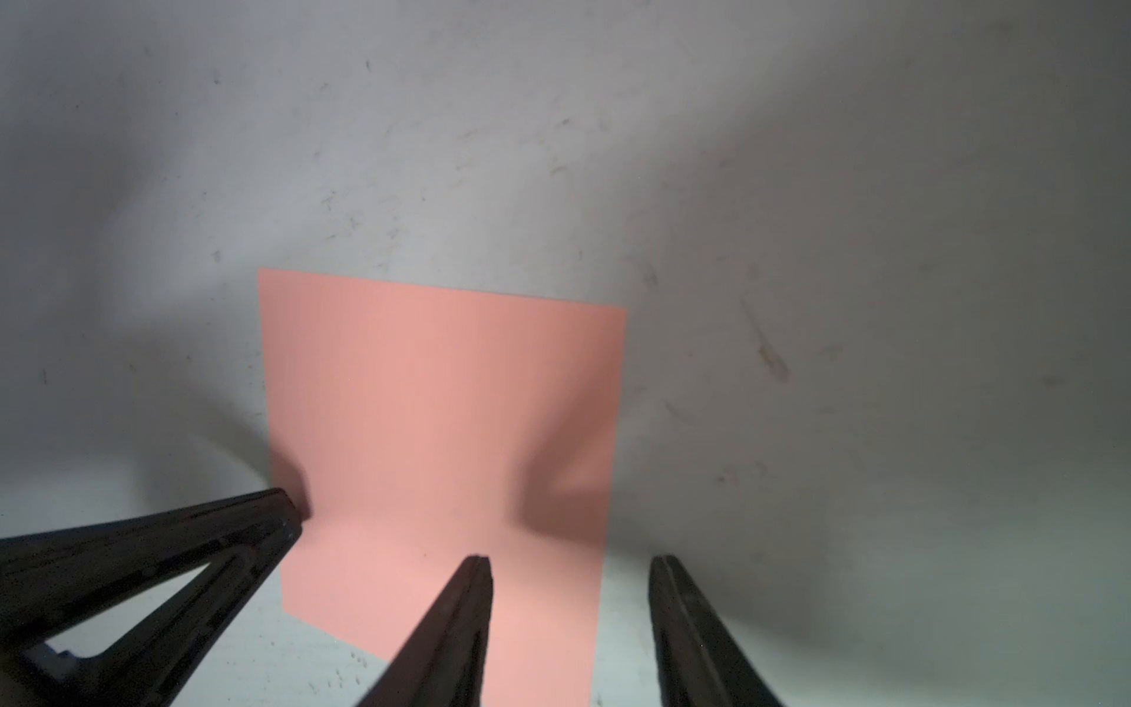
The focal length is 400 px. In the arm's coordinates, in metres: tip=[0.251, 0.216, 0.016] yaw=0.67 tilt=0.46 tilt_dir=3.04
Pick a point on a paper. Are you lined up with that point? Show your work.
Paper: pixel (442, 399)
Going straight down, the gripper lands at: (582, 549)
Error right in the image ≈ -0.041 m
Error up in the image ≈ 0.035 m
Image right, in the arm's axes = (cos(yaw), sin(yaw)) = (cos(0.67), sin(0.67)) = (0.784, 0.621)
Image up, in the arm's axes = (-sin(yaw), cos(yaw)) = (-0.621, 0.784)
Move = error right × image right + error up × image up = -0.041 × (0.784, 0.621) + 0.035 × (-0.621, 0.784) = (-0.054, 0.002) m
New position = tip + move = (0.251, 0.216) + (-0.054, 0.002) = (0.197, 0.218) m
Distance to move = √((-0.054)² + 0.002²) = 0.054 m
Lined up (within 0.02 m)? 0.054 ≥ 0.02, so no
